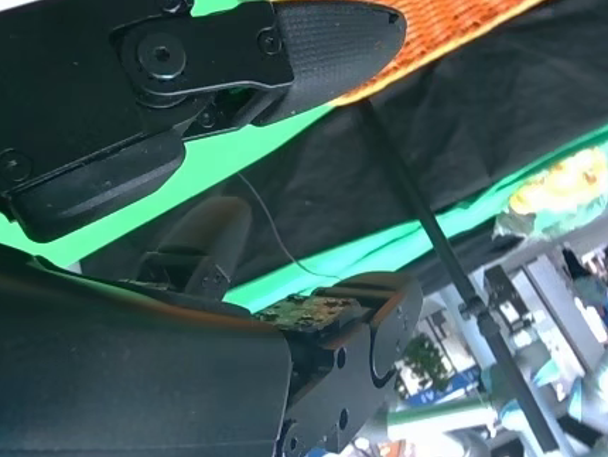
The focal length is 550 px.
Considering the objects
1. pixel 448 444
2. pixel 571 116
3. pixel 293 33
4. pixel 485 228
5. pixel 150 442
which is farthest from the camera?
pixel 448 444

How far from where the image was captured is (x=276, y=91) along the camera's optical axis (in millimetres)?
89

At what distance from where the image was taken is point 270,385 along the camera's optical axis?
7.7 centimetres

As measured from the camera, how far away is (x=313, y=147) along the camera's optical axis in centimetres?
98.3

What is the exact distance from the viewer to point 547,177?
37.03 inches

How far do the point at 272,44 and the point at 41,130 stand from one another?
3.7cm

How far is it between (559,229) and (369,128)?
0.422 m

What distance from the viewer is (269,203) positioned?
97.0 centimetres

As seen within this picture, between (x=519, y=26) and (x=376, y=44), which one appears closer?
(x=376, y=44)

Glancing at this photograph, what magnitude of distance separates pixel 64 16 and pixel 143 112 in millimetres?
16

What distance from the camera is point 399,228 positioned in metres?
0.938

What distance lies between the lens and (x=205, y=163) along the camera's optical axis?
599 mm

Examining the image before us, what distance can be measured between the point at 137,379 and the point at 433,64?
996mm

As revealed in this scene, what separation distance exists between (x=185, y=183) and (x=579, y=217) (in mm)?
761

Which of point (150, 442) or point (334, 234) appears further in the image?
point (334, 234)

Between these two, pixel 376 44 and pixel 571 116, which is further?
pixel 571 116

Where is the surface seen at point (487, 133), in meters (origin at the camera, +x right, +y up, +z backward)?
(0.309, 0.161, -0.928)

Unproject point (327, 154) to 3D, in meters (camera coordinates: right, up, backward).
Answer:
(0.041, 0.132, -0.979)

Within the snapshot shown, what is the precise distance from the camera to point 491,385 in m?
1.395

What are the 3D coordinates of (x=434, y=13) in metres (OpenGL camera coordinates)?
(0.104, 0.171, -0.434)

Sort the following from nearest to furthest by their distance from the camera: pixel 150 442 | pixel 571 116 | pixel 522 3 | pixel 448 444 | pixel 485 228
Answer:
pixel 150 442, pixel 522 3, pixel 571 116, pixel 485 228, pixel 448 444

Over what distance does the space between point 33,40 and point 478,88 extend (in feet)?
3.157

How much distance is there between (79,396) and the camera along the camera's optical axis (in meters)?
0.055
